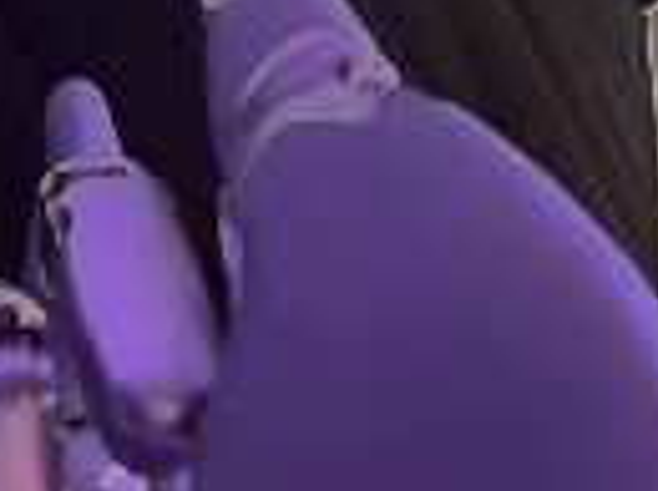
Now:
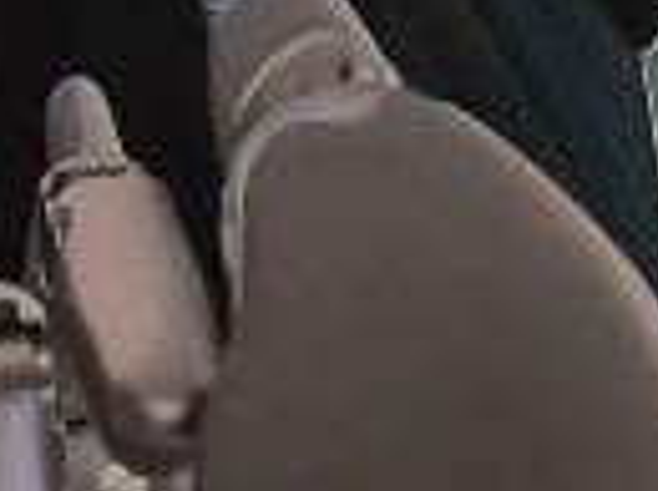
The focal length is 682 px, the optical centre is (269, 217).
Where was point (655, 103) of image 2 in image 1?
[656, 60]
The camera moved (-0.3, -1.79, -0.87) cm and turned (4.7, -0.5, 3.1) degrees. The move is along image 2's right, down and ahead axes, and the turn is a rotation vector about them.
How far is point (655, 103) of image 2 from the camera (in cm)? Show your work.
Same point in image 1: (656, 60)
Lens distortion: too large to triangulate
Estimated depth ≈ 256.6 cm
